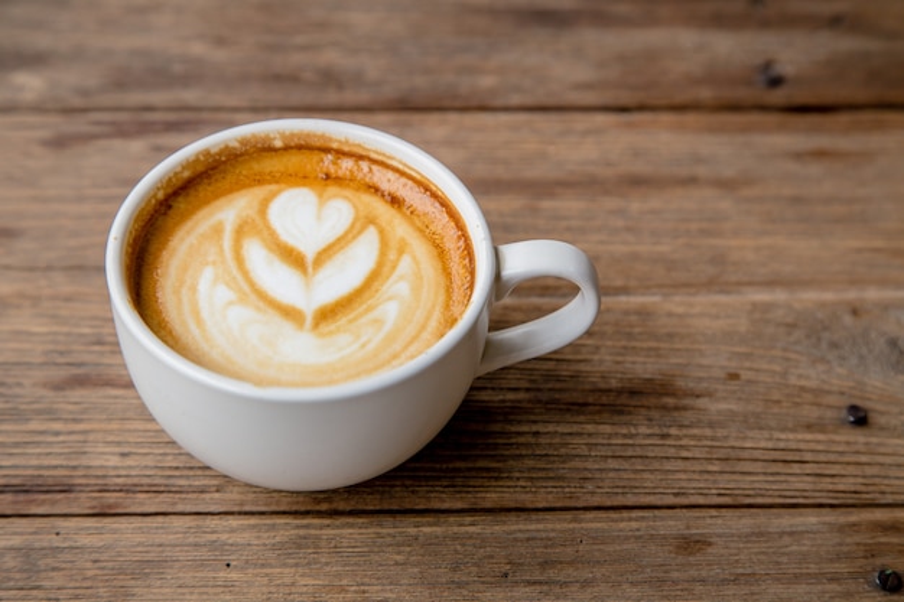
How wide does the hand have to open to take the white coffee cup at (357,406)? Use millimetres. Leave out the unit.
88
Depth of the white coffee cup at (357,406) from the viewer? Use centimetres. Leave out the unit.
36.4
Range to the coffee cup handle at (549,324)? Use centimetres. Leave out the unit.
41.1
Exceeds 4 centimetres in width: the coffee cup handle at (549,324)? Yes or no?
no
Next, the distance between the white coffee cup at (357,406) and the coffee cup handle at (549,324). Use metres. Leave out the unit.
0.070
